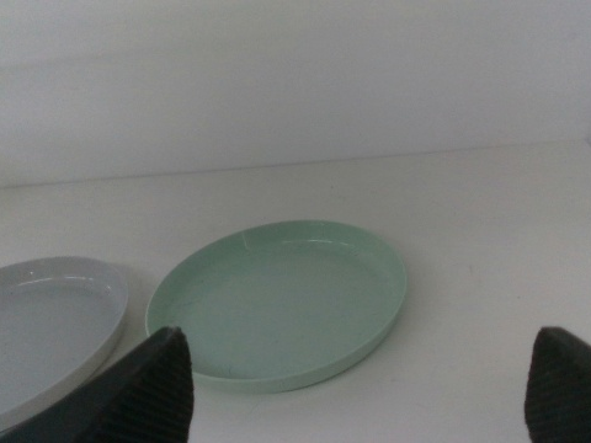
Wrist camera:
Give me the range from the camera to the mint green bowl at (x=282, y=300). (in centimeters) Round it. Just the number.
41
quick check: the mint green bowl left or right of the tool tip
left
